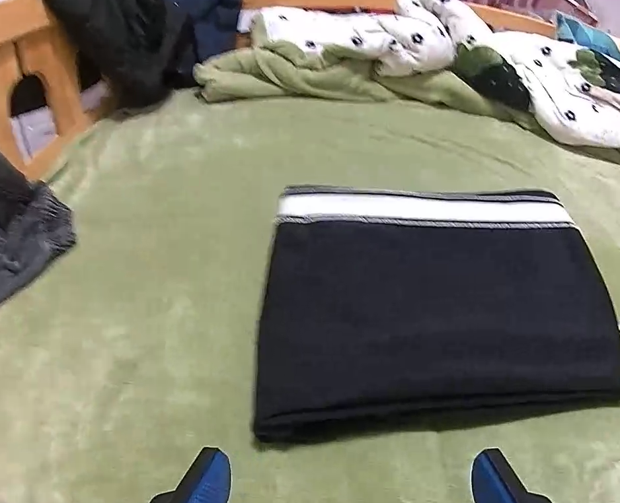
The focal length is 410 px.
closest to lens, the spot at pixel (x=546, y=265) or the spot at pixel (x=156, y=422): spot at pixel (x=156, y=422)
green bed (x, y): (x=106, y=313)
